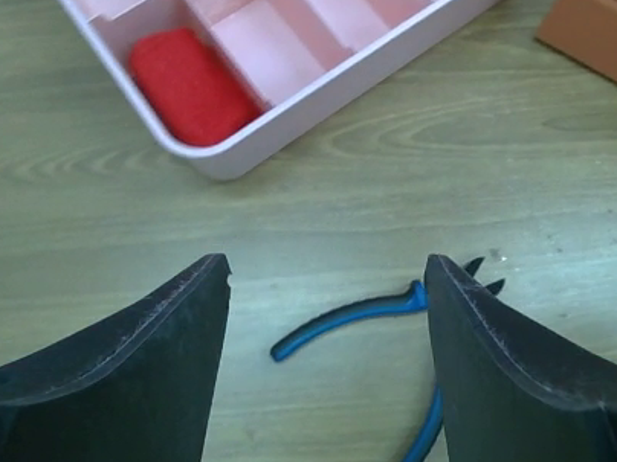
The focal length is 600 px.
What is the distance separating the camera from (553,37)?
16.23 inches

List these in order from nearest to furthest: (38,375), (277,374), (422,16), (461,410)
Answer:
(38,375) → (461,410) → (422,16) → (277,374)

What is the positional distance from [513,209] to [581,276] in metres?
0.063

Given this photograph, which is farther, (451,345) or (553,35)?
(553,35)

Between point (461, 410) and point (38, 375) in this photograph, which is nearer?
point (38, 375)

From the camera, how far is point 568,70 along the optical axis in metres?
0.424

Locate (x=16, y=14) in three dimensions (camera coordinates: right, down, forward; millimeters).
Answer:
(-217, -162, 447)

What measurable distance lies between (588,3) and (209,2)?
0.829 feet

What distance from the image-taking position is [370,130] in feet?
1.374

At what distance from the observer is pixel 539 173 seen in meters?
0.408

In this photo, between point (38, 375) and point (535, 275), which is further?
point (535, 275)

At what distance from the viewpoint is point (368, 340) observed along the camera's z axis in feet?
1.275

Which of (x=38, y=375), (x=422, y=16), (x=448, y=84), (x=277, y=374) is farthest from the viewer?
(x=448, y=84)

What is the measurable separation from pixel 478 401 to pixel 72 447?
0.179 feet

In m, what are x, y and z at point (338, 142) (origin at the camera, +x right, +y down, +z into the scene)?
(0.021, -0.062, 0.417)

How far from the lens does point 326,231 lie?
405 millimetres

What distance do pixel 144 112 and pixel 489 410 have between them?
0.962 feet

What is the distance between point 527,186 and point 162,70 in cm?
25.4

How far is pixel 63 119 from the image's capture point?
42.7 centimetres

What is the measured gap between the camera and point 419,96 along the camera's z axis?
1.388 feet

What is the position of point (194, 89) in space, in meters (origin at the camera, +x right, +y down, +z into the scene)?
(-0.069, -0.087, 0.366)

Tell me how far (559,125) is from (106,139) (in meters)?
0.322

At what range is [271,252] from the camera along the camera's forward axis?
15.86 inches
